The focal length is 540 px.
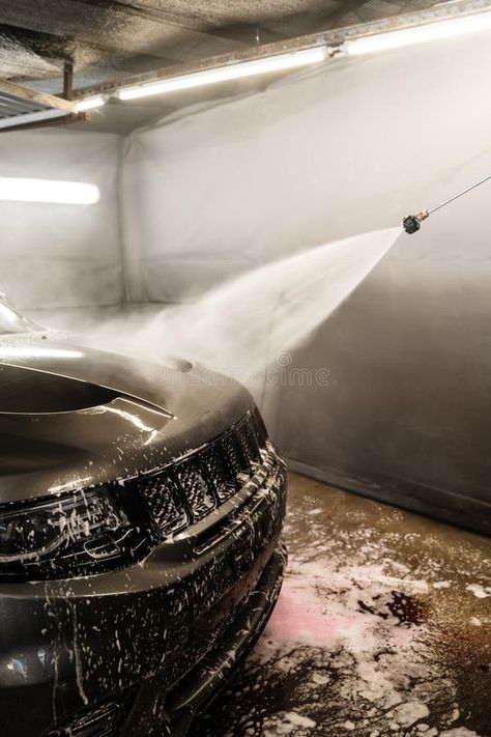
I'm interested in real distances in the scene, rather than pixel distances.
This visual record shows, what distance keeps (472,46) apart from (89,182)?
5.18 meters

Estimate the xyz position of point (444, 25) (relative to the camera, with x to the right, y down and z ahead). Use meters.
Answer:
(1.12, -1.92, 3.03)

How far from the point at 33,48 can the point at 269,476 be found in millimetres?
4427

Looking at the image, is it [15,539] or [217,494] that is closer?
[15,539]

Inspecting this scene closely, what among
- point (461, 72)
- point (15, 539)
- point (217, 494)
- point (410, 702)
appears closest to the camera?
point (15, 539)

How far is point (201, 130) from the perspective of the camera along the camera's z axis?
6.16 m

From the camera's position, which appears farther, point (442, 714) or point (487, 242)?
point (487, 242)

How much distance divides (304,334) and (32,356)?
3.18 metres

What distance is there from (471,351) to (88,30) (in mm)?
3991

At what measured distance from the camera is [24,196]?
22.0 ft

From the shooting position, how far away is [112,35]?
4535mm

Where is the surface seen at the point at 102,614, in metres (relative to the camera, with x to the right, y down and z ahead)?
(-0.43, 0.73, 1.62)

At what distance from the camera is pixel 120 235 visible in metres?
7.76

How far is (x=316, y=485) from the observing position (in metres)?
5.27

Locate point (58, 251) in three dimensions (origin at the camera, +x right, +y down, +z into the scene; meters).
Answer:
(-2.48, -1.55, 7.20)

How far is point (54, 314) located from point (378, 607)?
561 cm

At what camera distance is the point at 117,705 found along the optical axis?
1675 mm

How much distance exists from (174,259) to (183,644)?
5.58 meters

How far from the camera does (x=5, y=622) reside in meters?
1.50

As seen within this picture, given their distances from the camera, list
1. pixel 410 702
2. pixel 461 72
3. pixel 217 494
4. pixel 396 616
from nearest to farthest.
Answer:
pixel 217 494 < pixel 410 702 < pixel 396 616 < pixel 461 72

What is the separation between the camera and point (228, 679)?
214 centimetres

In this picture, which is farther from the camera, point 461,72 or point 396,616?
point 461,72

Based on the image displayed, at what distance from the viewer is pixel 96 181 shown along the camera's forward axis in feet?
24.5
